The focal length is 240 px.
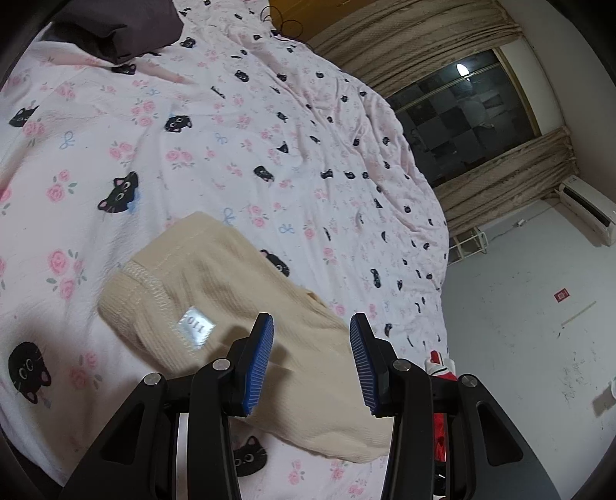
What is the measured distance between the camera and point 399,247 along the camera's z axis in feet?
2.127

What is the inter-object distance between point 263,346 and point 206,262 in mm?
59

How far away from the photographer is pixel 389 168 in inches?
29.11

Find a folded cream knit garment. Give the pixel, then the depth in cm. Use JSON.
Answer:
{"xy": [239, 307], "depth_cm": 13.2}

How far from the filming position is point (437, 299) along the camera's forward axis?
2.715 feet

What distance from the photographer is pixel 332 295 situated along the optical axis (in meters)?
0.263

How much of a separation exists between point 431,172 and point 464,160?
357mm

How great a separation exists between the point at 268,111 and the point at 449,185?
2028 mm

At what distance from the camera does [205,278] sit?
120 millimetres

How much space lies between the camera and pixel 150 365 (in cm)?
9.1

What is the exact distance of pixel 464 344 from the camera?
1315mm

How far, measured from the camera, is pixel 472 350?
4.064 feet

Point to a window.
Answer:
(462, 115)

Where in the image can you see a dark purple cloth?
(115, 27)

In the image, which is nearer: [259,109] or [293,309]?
[293,309]

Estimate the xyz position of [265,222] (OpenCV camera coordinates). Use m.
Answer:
(-0.042, -0.037, 0.229)

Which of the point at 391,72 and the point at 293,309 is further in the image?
the point at 391,72

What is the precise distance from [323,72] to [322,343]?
82.5 centimetres

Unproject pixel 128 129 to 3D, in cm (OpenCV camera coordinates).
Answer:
(-14.3, -10.4, 12.5)

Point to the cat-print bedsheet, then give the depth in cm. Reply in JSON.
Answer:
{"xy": [192, 134], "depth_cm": 18.8}

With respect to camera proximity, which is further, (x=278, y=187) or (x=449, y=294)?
(x=449, y=294)
